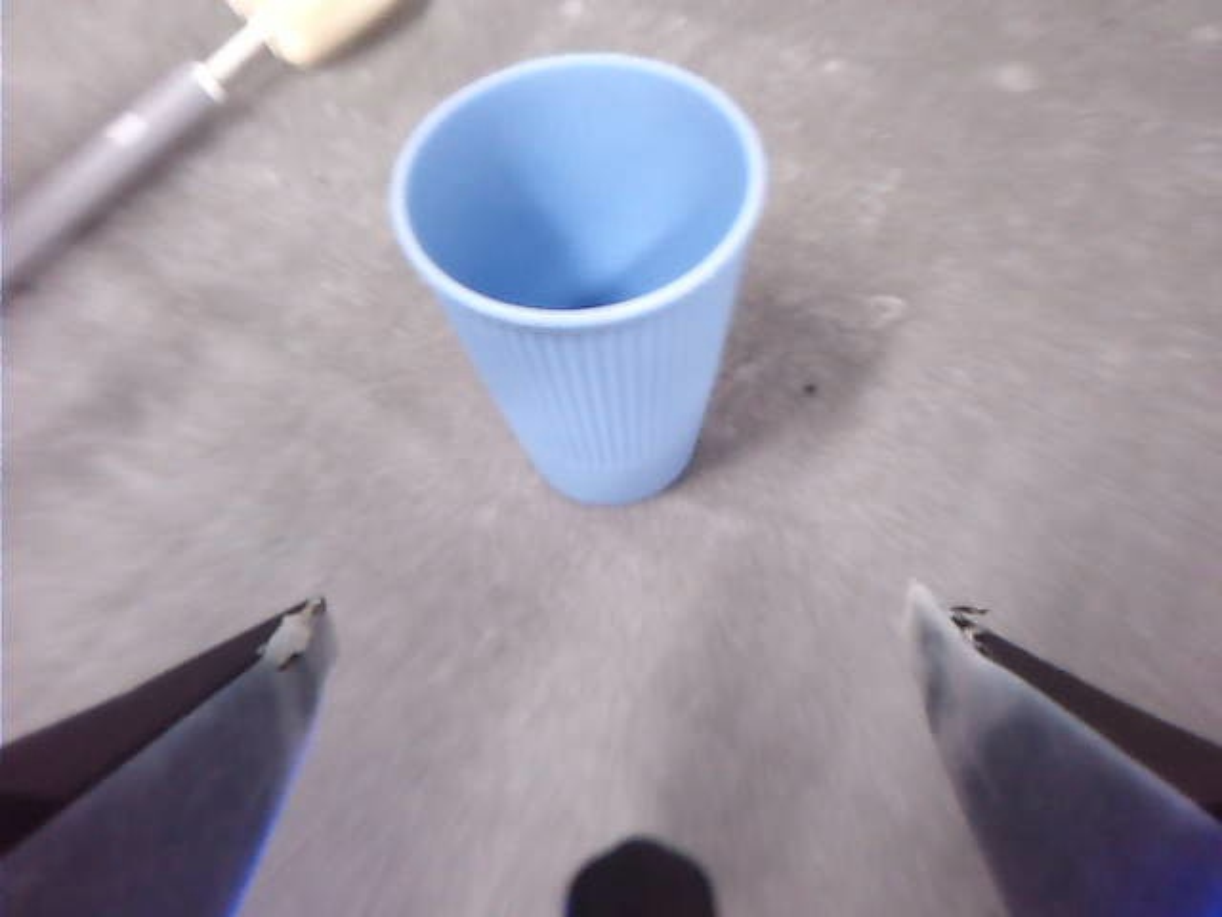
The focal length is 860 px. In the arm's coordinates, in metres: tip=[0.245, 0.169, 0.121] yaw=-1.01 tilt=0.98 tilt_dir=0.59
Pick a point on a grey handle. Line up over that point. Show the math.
Grey handle: pixel (180, 104)
Where the gripper would land: (633, 799)
Gap right in the image ≈ -0.186 m
Gap up in the image ≈ 0.262 m
Image right, in the arm's axes = (cos(yaw), sin(yaw)) = (cos(-1.01), sin(-1.01)) = (0.532, -0.847)
Image up, in the arm's axes = (-sin(yaw), cos(yaw)) = (0.847, 0.532)
Move = gap right × image right + gap up × image up = -0.186 × (0.532, -0.847) + 0.262 × (0.847, 0.532) = (0.123, 0.297) m
New position = tip + move = (0.245, 0.169) + (0.123, 0.297) = (0.368, 0.466) m
Length of the move = √(0.123² + 0.297²) = 0.321 m
Lined up already (within 0.02 m)? 0.321 ≥ 0.02, so no
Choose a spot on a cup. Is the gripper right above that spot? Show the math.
Cup: pixel (579, 195)
Where the gripper would land: (633, 799)
Gap right in the image ≈ -0.015 m
Gap up in the image ≈ 0.134 m
Image right, in the arm's axes = (cos(yaw), sin(yaw)) = (cos(-1.01), sin(-1.01)) = (0.532, -0.847)
Image up, in the arm's axes = (-sin(yaw), cos(yaw)) = (0.847, 0.532)
Move = gap right × image right + gap up × image up = -0.015 × (0.532, -0.847) + 0.134 × (0.847, 0.532) = (0.106, 0.084) m
New position = tip + move = (0.245, 0.169) + (0.106, 0.084) = (0.351, 0.253) m
Length of the move = √(0.106² + 0.084²) = 0.135 m
Lined up (within 0.02 m)? 0.135 ≥ 0.02, so no
